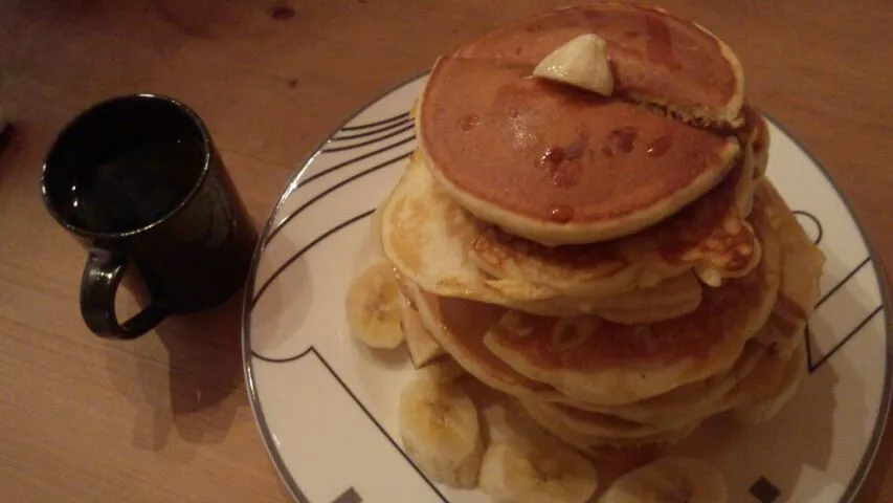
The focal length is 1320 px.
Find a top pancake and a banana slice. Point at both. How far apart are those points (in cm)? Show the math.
Top pancake: pixel (560, 155), depth ≈ 42.6 cm
Banana slice: pixel (441, 431), depth ≈ 49.3 cm
Difference in the image plane ≈ 10.6 cm
Depth difference = 49.3 - 42.6 = 6.7 cm
Distance = √(difference in the image plane² + depth difference²) = √(10.6² + 6.7²) = 12.5 cm
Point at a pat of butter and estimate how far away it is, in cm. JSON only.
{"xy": [579, 65], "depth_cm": 42.8}
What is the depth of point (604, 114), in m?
0.430
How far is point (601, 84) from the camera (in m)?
0.428
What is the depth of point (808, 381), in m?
0.505
